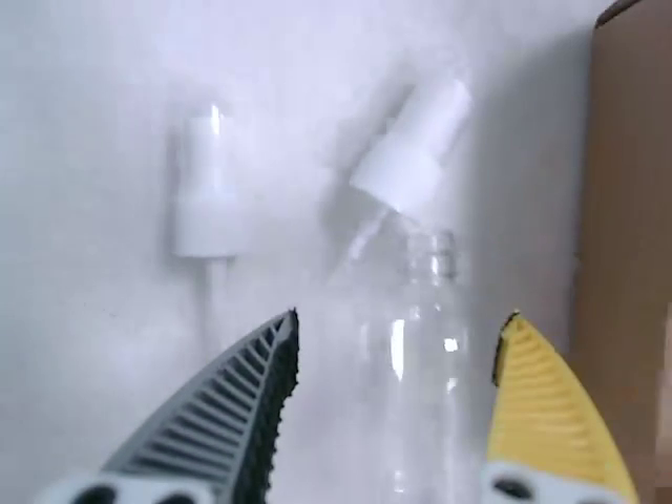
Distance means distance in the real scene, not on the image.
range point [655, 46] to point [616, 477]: 94 millimeters
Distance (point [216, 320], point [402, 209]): 74 millimeters
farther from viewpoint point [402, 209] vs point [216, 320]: point [216, 320]
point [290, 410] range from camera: 162 millimeters
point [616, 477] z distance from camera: 80 millimeters
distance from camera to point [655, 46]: 109 millimeters
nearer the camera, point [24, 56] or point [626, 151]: point [626, 151]
